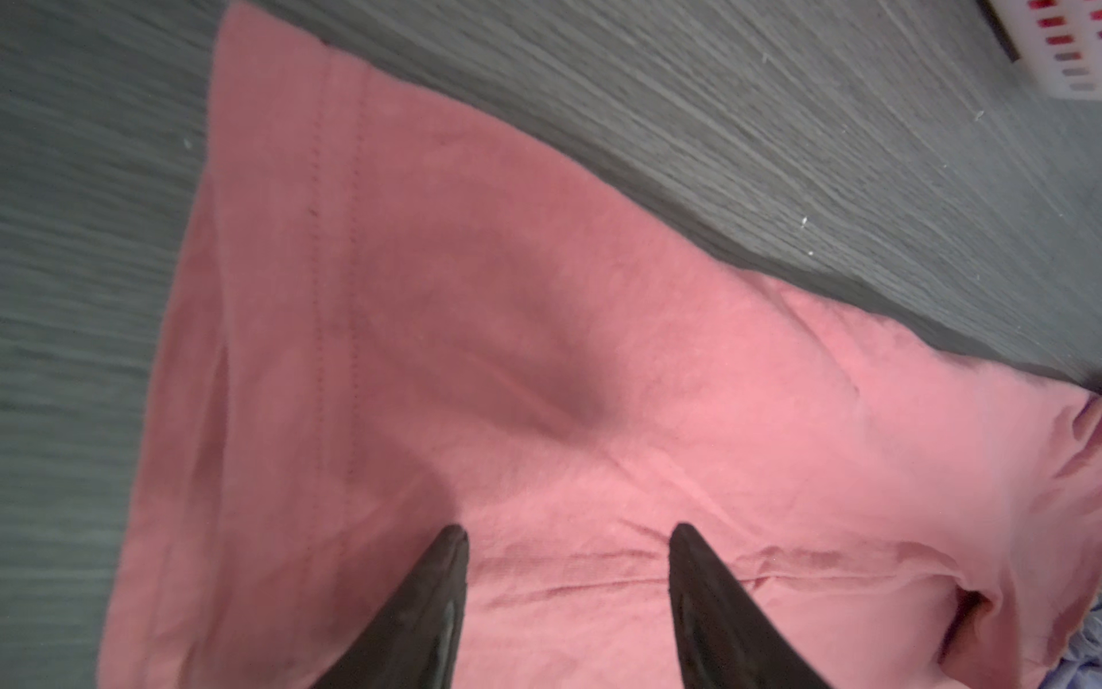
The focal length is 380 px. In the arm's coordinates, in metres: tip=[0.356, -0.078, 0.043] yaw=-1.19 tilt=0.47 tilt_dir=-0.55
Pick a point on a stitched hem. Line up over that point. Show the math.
Stitched hem: at (333, 239)
Going straight down, the gripper lands at: (532, 503)
Gap right in the image ≈ -0.044 m
Gap up in the image ≈ 0.070 m
Image right, in the arm's axes = (cos(yaw), sin(yaw)) = (cos(-1.19), sin(-1.19)) = (0.372, -0.928)
Image up, in the arm's axes = (-sin(yaw), cos(yaw)) = (0.928, 0.372)
Move = gap right × image right + gap up × image up = -0.044 × (0.372, -0.928) + 0.070 × (0.928, 0.372) = (0.049, 0.067) m
Target = tip + move = (0.356, -0.078) + (0.049, 0.067) = (0.405, -0.011) m
Length of the move = √(0.049² + 0.067²) = 0.083 m
Lined up before the move (within 0.02 m)? 0.083 ≥ 0.02, so no
